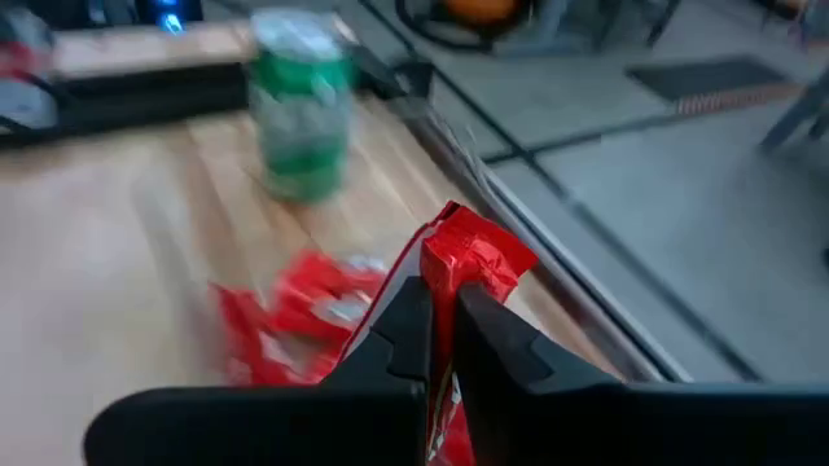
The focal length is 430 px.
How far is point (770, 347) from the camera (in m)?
1.412
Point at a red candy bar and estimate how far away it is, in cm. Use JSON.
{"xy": [456, 280], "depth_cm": 9.9}
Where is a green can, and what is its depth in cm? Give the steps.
Location: (302, 122)
Opposite edges: (249, 104), (351, 108)
Span in pixels = sqrt((351 - 249)^2 + (108 - 104)^2) = 102 px
True span ≈ 6.7 cm
Distance from the camera = focal length * true span / span in pixels = 430 * 6.7 / 102 = 28.2 cm
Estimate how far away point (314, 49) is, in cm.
25.7
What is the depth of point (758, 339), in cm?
142.6
